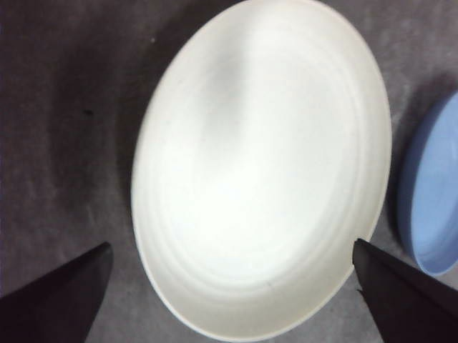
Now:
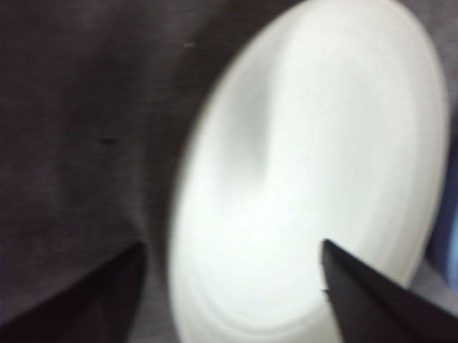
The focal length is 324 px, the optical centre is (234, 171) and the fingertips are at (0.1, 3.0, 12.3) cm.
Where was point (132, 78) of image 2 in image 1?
[107, 65]
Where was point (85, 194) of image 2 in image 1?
[70, 153]
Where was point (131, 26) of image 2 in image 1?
[106, 25]
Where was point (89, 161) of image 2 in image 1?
[74, 127]
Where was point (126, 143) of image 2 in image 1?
[102, 114]
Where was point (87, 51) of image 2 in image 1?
[72, 43]
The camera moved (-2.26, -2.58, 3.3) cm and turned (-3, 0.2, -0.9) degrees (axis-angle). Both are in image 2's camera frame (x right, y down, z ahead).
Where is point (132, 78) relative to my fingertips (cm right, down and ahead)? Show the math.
Same point in image 1: (107, 65)
Lens distortion: small
With the camera's turn undone = (107, 65) rotated by (3, -0.2, 0.9) degrees = (105, 44)
Parallax in y = 44 - 78 = -34 px
Pixels from centre = 44 - 171 = -127 px
Depth = (focal length * move down - pixels from centre * move ahead) / parallax = (324 * (-2.58) - (-127) * 3.3) / (-34) = (-835.92 - (-419.1)) / (-34) = -416.82 / (-34) = 12.3 cm
Right of the camera = (x - centre x) * depth / focal length = (132 - 234) * 12.3 / 324 = -3.9 cm
Down from the camera = (y - centre y) * depth / focal length = (78 - 171) * 12.3 / 324 = -3.5 cm
Offset = (right, down, depth) - fingertips = (-3.9, -3.5, 12.3) - (0.1, 3.0, 12.3) = (-4.0, -6.5, 0.0) cm
Would closing now pinch that exact spot? no
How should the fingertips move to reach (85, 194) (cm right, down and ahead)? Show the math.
Same point in image 1: (70, 153)
Lens distortion: small
With the camera's turn undone = (70, 153) rotated by (3, -0.2, 0.9) degrees = (68, 133)
Parallax in y = 133 - 194 = -61 px
Pixels from centre = 133 - 171 = -38 px
Depth = (focal length * move down - pixels from centre * move ahead) / parallax = (324 * (-2.58) - (-38) * 3.3) / (-61) = (-835.92 - (-125.4)) / (-61) = -710.52 / (-61) = 11.6 cm
Right of the camera = (x - centre x) * depth / focal length = (85 - 234) * 11.6 / 324 = -5.3 cm
Down from the camera = (y - centre y) * depth / focal length = (194 - 171) * 11.6 / 324 = 0.8 cm
Offset = (right, down, depth) - fingertips = (-5.3, 0.8, 11.6) - (0.1, 3.0, 12.3) = (-5.4, -2.2, -0.7) cm
Would closing now pinch that exact spot? no
